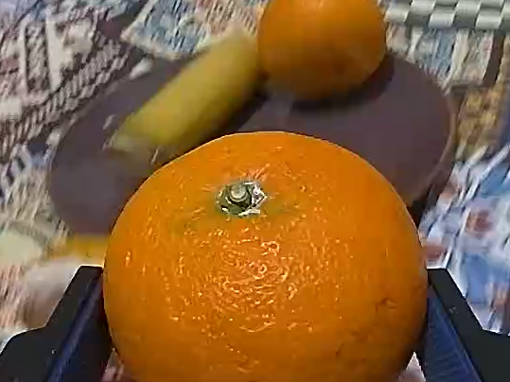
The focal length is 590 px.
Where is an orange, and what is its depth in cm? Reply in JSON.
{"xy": [265, 286], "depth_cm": 9.1}
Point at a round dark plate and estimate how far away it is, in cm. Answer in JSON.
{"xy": [418, 116], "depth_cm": 26.4}
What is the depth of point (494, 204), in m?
0.219
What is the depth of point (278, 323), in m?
0.089
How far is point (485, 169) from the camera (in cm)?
23.2
